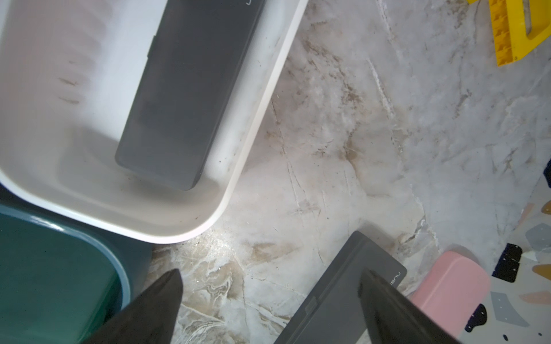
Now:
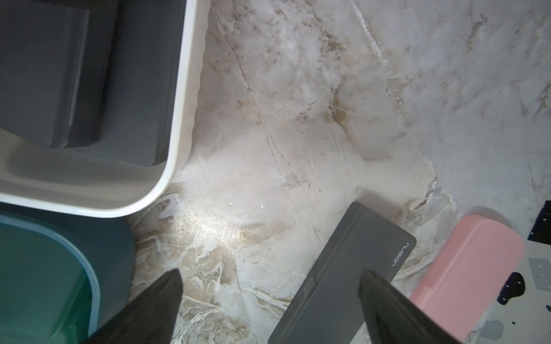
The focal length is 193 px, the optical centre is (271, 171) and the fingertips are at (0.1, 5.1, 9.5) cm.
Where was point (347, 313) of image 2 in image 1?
[343, 333]
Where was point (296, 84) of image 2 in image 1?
[318, 124]
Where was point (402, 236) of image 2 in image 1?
[395, 264]
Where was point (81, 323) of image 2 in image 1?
[97, 326]
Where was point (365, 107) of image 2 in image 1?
[373, 150]
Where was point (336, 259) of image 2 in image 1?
[338, 282]
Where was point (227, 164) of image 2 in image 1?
[249, 186]
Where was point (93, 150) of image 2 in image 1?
[137, 167]
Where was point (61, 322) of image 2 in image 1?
[87, 327]
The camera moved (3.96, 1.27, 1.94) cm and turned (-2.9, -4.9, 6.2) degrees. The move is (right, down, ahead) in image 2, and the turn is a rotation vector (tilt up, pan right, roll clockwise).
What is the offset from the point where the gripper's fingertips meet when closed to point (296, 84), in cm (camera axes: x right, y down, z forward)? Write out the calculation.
Match in image 1: (318, 124)
Lens distortion: small
Corrected for the turn = (318, 124) rotated by (2.9, 4.9, -6.2) degrees = (331, 106)
Shift in x = 331 − 296 = 35 px
Pixels from centre = 331 − 271 = 60 px
Depth = (focal length × move right − pixels from centre × move ahead) / shift = (193 × 3.96 − 60 × 1.94) / 35 = (764.28 − 116.4) / 35 = 647.88 / 35 = 18.5 cm
Right of the camera ≈ 2.4 cm
Down from the camera ≈ -7.7 cm
Offset = (right, down, depth) − fingertips = (2.4, -7.7, 18.5) − (0.1, 5.1, 9.5) = (2.3, -12.8, 9.0) cm
Would closing now pinch that exact spot? no
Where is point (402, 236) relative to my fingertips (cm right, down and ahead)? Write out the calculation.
Match in image 1: (395, 264)
Lens distortion: small
Corrected for the turn = (395, 264) rotated by (2.9, 4.9, -6.2) degrees = (426, 242)
Shift in x = 426 − 402 = 24 px
Pixels from centre = 426 − 271 = 155 px
Depth = (focal length × move right − pixels from centre × move ahead) / shift = (193 × 3.96 − 155 × 1.94) / 24 = (764.28 − 300.7) / 24 = 463.58 / 24 = 19.3 cm
Right of the camera ≈ 13.1 cm
Down from the camera ≈ 6.1 cm
Offset = (right, down, depth) − fingertips = (13.1, 6.1, 19.3) − (0.1, 5.1, 9.5) = (13.0, 1.0, 9.8) cm
Would closing now pinch that exact spot? no
